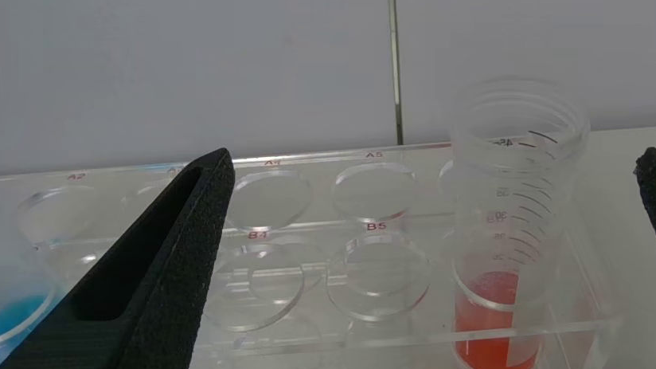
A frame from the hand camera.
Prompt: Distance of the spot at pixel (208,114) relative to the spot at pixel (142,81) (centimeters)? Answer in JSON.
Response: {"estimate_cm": 3.9}

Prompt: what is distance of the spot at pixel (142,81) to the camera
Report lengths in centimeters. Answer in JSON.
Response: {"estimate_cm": 29.8}

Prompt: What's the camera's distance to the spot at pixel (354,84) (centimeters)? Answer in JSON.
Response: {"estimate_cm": 29.3}

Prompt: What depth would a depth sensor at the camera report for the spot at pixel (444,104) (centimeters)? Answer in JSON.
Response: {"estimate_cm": 30.0}

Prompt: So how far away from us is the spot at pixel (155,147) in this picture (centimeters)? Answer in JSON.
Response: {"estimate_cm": 32.9}

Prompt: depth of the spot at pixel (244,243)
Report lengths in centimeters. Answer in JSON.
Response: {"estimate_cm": 26.1}

